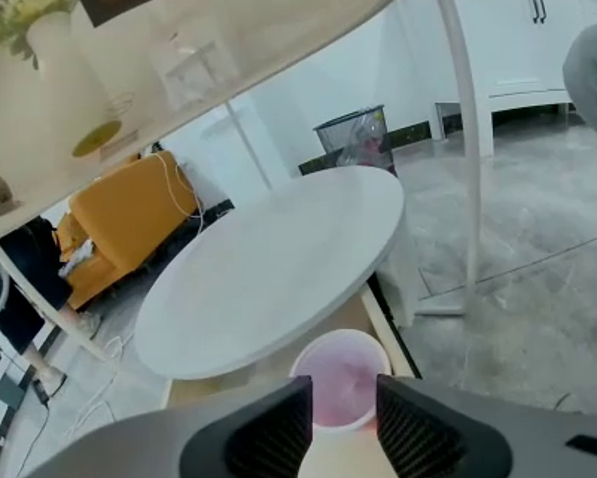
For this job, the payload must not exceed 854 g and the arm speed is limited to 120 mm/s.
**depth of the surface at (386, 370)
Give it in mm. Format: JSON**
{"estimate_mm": 117}

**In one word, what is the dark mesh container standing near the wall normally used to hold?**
Rubbish

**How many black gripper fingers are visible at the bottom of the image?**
Two fingers

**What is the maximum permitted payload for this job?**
854 g

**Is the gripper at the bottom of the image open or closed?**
The gripper is open, with a gap between its two fingers.

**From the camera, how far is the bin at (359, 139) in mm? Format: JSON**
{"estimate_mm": 631}

